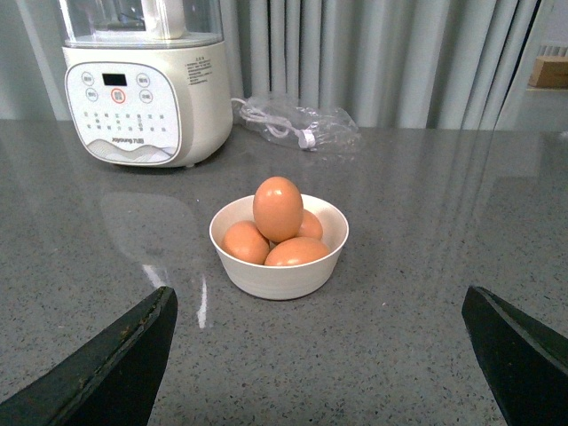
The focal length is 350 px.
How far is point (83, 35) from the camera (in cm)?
44.5
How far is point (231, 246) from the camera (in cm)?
29.6
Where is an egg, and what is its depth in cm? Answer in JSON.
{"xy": [277, 203], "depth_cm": 28.1}
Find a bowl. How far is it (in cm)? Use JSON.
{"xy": [275, 283], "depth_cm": 26.9}
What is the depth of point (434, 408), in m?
0.212
